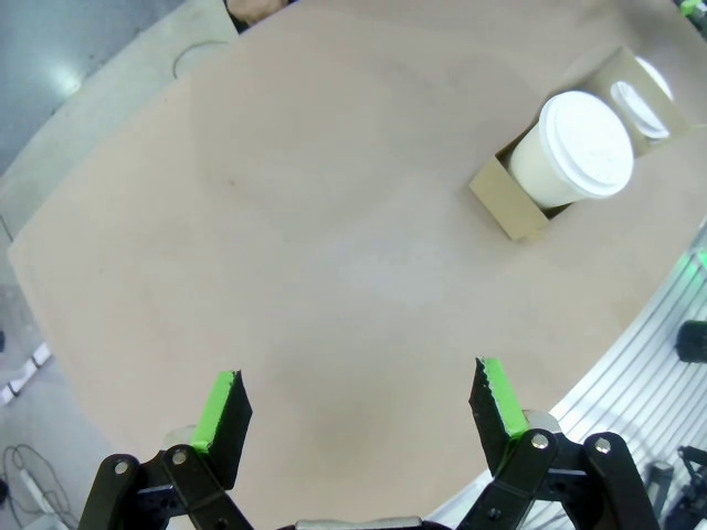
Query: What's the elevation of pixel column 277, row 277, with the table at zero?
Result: Approximately 0.0 cm
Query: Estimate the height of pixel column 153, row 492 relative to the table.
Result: Approximately 33.7 cm
